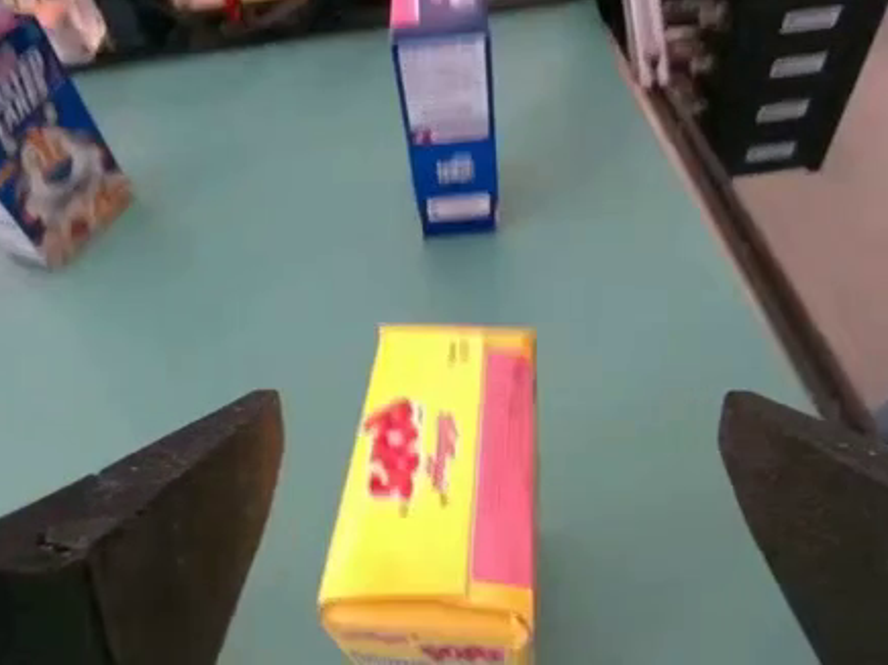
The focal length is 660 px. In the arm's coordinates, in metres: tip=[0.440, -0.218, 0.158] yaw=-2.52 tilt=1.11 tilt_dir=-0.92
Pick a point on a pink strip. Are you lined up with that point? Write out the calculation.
Pink strip: at (505, 482)
Spot straight below the gripper: (504, 517)
Gap right in the picture: about 0.000 m
Gap up in the picture: about 0.007 m
Picture right, in the arm's axes = (cos(yaw), sin(yaw)) = (cos(-2.52), sin(-2.52)) = (-0.813, -0.582)
Picture up, in the arm's axes = (-sin(yaw), cos(yaw)) = (0.582, -0.813)
Move = gap right * picture right + gap up * picture up = 0.000 * (-0.813, -0.582) + 0.007 * (0.582, -0.813) = (0.004, -0.006) m
Goal = tip + move = (0.440, -0.218) + (0.004, -0.006) = (0.444, -0.224) m
Length of the move = sqrt(0.004^2 + (-0.006)^2) = 0.007 m
Lined up (within 0.02 m)? 0.007 < 0.02, so yes
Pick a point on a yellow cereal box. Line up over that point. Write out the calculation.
Yellow cereal box: at (427, 582)
Spot straight below the gripper: (504, 517)
Gap right in the picture: about -0.016 m
Gap up in the picture: about -0.013 m
Picture right, in the arm's axes = (cos(yaw), sin(yaw)) = (cos(-2.52), sin(-2.52)) = (-0.813, -0.582)
Picture up, in the arm's axes = (-sin(yaw), cos(yaw)) = (0.582, -0.813)
Move = gap right * picture right + gap up * picture up = -0.016 * (-0.813, -0.582) + (-0.013) * (0.582, -0.813) = (0.005, 0.020) m
Goal = tip + move = (0.440, -0.218) + (0.005, 0.020) = (0.445, -0.198) m
Length of the move = sqrt(0.005^2 + 0.020^2) = 0.021 m
Already lined up (within 0.02 m)? 0.021 >= 0.02, so no
